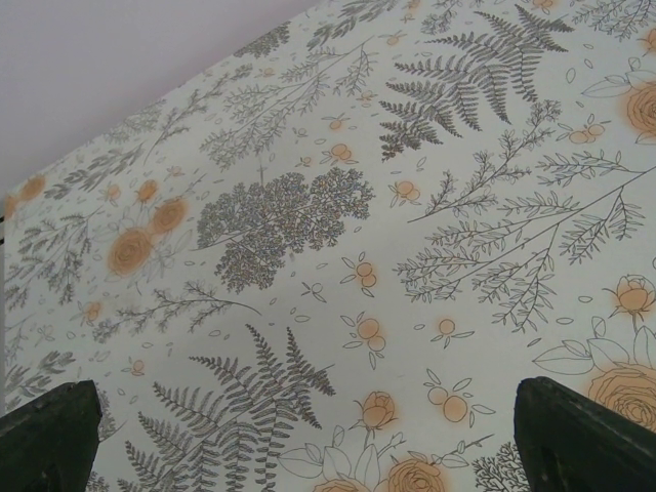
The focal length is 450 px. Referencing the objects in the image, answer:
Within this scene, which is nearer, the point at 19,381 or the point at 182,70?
the point at 19,381

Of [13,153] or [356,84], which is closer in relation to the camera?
[356,84]

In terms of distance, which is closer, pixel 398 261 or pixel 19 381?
pixel 398 261

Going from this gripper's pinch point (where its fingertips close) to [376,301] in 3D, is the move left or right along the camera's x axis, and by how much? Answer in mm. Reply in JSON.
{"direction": "right", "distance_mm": 33}

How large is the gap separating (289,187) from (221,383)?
141 mm

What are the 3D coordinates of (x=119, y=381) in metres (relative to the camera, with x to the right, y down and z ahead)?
(-0.139, 0.090, 0.284)

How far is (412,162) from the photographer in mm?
298

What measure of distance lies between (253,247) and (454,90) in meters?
0.177

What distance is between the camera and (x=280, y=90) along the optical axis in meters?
0.364

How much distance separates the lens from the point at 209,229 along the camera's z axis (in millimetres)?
320

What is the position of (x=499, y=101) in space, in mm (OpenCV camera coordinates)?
(113, -95, 300)

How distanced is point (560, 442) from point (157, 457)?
24.2 cm

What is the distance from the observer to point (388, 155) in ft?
1.001

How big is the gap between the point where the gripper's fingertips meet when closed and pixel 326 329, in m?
0.168

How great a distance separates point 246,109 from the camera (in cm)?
36.6

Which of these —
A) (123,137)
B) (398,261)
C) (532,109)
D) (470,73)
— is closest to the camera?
(398,261)

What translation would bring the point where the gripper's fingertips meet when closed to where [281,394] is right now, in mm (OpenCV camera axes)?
(-22, 50, 157)

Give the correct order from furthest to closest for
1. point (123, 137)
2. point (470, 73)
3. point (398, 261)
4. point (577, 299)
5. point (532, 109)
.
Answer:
point (123, 137) > point (470, 73) > point (532, 109) > point (398, 261) > point (577, 299)

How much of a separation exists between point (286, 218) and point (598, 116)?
0.202m

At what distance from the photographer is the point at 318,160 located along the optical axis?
32.0cm

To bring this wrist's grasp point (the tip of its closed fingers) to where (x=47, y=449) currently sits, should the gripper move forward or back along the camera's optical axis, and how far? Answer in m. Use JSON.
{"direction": "back", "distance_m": 0.021}

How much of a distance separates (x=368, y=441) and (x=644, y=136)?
229 mm

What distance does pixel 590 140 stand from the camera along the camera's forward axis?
270mm

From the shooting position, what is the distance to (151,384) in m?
0.277

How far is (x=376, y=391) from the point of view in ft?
0.786

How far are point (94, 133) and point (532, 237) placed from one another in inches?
15.63

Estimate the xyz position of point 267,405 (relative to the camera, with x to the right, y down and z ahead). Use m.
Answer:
(-0.035, 0.091, 0.252)
